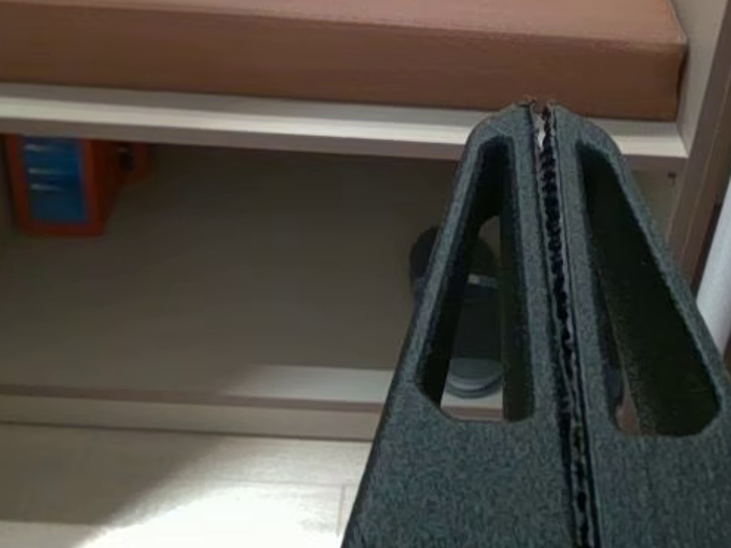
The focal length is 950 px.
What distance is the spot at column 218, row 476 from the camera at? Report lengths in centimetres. 106.0 centimetres
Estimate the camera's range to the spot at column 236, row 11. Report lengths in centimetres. 82.3 centimetres
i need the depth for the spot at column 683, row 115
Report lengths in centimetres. 84.1 centimetres
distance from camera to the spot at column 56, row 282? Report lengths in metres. 1.193 metres
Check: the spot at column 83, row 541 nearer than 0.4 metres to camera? Nope
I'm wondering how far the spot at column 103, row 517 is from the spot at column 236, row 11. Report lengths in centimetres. 54.4 centimetres
